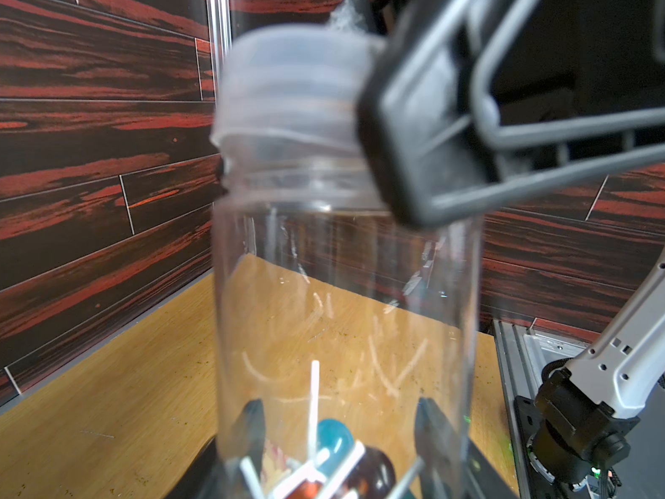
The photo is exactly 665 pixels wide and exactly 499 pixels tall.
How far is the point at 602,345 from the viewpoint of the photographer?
31.0 centimetres

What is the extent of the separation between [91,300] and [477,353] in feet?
2.418

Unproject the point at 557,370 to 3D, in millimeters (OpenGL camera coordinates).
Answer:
(284, -144, -353)

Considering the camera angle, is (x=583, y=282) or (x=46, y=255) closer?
(x=46, y=255)

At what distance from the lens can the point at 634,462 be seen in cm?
40.5

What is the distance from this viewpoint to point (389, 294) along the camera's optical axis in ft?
0.205

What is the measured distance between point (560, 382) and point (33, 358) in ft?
2.447

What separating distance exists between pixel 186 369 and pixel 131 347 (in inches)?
4.69

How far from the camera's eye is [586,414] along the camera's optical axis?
1.028ft

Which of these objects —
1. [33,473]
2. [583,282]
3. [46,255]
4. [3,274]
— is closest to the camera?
[33,473]

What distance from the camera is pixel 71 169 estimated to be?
0.440 metres

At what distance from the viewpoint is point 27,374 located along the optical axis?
436mm

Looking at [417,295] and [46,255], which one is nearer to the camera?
[417,295]

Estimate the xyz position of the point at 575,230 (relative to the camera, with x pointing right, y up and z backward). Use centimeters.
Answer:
(46.3, 3.4, -53.5)

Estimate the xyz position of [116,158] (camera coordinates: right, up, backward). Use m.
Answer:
(-0.378, 0.148, -0.499)

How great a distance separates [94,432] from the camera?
1.261 feet

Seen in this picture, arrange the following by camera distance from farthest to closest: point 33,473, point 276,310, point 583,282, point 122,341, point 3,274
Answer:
point 583,282 → point 122,341 → point 3,274 → point 33,473 → point 276,310

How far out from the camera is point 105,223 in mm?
500

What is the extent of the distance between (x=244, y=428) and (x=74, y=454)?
48.6 centimetres

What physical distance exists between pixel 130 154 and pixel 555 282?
0.862 meters

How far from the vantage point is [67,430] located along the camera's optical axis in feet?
1.258

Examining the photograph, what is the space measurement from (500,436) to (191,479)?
51.8 cm

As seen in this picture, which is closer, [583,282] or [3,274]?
[3,274]
